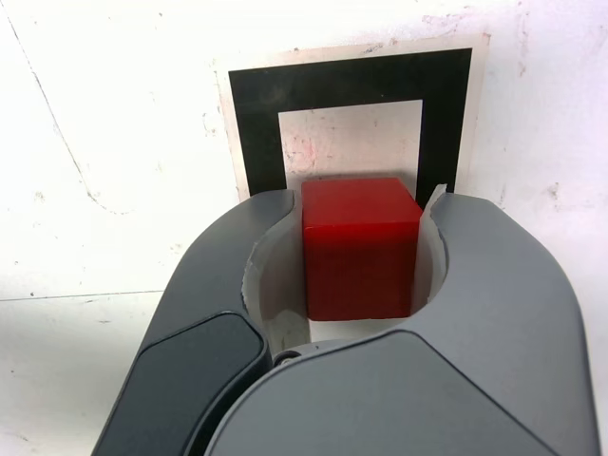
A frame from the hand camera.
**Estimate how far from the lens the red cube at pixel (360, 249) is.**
In camera coordinates, the red cube at pixel (360, 249) has a depth of 11.8 cm.

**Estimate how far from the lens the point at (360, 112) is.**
In camera coordinates, the point at (360, 112) has a depth of 15.8 cm.

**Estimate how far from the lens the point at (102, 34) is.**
In camera coordinates, the point at (102, 34) has a depth of 14.3 cm.

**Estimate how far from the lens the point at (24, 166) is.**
In camera coordinates, the point at (24, 166) has a depth of 17.1 cm.

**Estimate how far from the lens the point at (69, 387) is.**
In camera coordinates, the point at (69, 387) has a depth of 25.4 cm.

